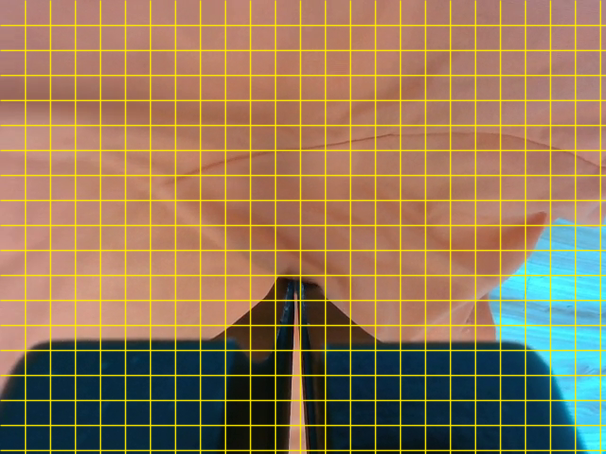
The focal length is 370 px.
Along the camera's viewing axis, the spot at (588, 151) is 170 millimetres out.
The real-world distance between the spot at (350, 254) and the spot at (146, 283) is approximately 93 millimetres.
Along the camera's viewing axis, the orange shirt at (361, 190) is 157 millimetres out.
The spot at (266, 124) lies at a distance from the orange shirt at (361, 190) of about 49 millimetres.
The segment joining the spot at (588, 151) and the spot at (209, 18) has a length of 176 millimetres.
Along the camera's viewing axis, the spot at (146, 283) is 163 millimetres out.
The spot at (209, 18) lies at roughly 120 millimetres from the camera.
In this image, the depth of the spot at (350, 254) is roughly 169 millimetres.
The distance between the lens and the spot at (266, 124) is 139 millimetres.
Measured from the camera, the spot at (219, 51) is 125 millimetres away.
